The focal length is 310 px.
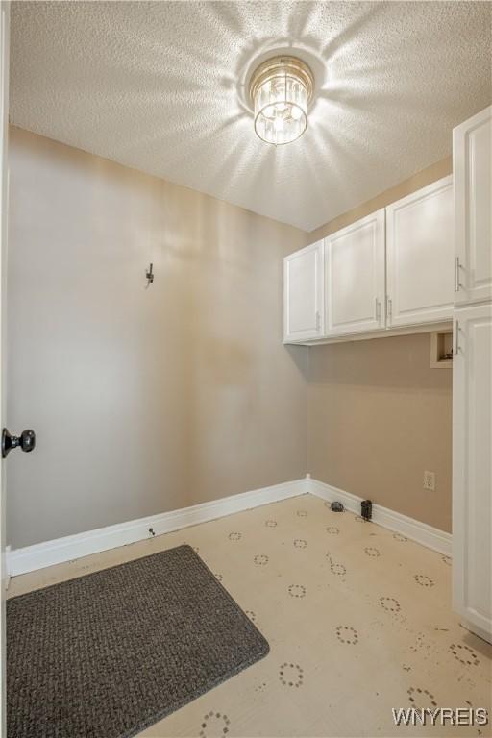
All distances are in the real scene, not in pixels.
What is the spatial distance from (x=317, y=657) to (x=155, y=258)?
2.30 metres

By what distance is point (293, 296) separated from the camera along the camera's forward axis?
265 centimetres

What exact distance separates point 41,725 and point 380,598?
55.8 inches

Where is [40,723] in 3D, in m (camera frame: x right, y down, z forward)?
(-0.66, 1.13, 0.98)

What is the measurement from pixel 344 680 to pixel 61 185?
2755 millimetres

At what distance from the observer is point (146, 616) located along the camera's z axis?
4.60 ft

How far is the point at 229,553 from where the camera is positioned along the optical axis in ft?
6.23

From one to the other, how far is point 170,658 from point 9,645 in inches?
26.2

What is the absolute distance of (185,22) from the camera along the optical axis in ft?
3.94

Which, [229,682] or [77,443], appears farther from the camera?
[77,443]

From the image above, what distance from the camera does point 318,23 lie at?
1208 mm

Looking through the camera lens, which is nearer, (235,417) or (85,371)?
(85,371)

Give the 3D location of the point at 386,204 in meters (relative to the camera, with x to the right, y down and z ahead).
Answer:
(1.03, -1.20, 2.23)

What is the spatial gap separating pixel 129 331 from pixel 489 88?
228 centimetres

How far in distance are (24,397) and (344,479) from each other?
234cm

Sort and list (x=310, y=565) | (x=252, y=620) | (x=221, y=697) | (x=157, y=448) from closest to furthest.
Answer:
(x=221, y=697)
(x=252, y=620)
(x=310, y=565)
(x=157, y=448)

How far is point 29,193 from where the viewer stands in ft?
5.68

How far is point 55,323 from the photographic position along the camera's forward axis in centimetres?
180

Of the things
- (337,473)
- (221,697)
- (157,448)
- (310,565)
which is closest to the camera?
(221,697)

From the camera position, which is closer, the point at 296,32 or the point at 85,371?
the point at 296,32

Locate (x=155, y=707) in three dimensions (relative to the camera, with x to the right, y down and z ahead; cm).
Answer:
(-30, 114, 102)

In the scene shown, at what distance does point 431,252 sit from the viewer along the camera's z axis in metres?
1.68

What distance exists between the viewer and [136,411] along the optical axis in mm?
2043
